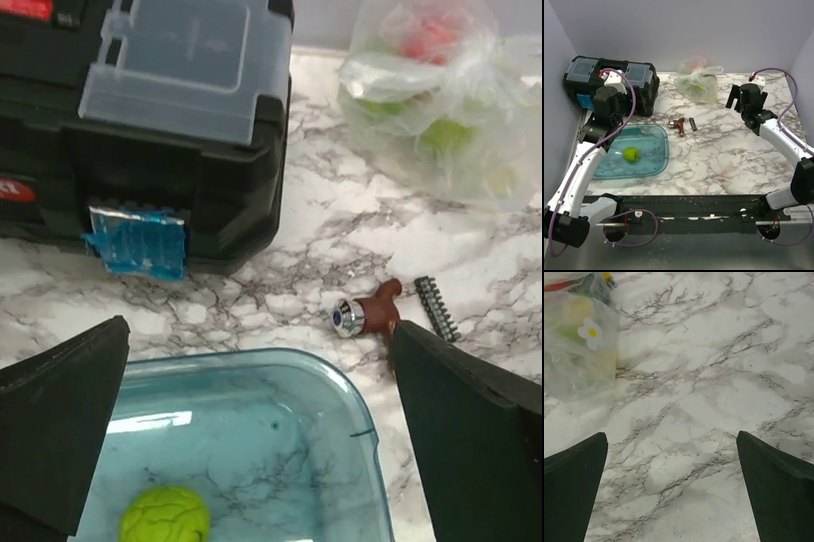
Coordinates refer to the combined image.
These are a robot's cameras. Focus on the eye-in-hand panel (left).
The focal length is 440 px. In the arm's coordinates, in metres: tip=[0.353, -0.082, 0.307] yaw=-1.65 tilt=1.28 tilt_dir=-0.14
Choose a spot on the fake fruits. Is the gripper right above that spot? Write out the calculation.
Fake fruits: pixel (442, 135)
Spot straight below the gripper: (213, 413)
Error right in the image ≈ 0.224 m
Error up in the image ≈ 0.278 m
Image right, in the arm's axes = (cos(yaw), sin(yaw)) = (cos(-1.65), sin(-1.65)) = (-0.079, -0.997)
Image up, in the arm's axes = (-sin(yaw), cos(yaw)) = (0.997, -0.079)
Move = error right · image right + error up · image up = 0.224 · (-0.079, -0.997) + 0.278 · (0.997, -0.079) = (0.259, -0.245) m
New position = tip + move = (0.353, -0.082) + (0.259, -0.245) = (0.612, -0.327) m
Distance to move = √(0.259² + (-0.245)²) = 0.357 m
Lined up (within 0.02 m)? 0.357 ≥ 0.02, so no
